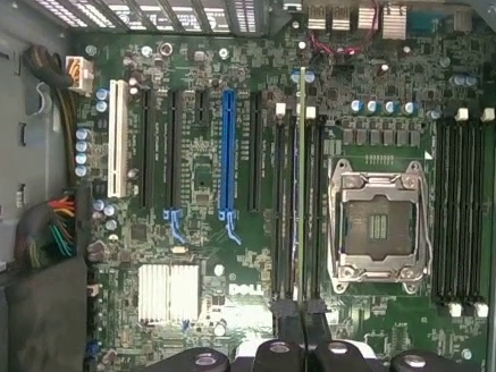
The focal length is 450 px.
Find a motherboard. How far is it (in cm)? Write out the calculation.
Pixel: (260, 171)
Opposite edges: (93, 206), (491, 192)
Span in the image = √((491 − 93)² + (206 − 192)²) = 398 px
Physical span ≈ 30.4 cm
Distance = focal length × physical span / span in the image = 450 × 30.4 / 398 = 34.4 cm
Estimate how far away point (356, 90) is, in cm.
34.3
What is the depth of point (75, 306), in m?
0.296
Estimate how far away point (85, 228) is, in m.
0.327
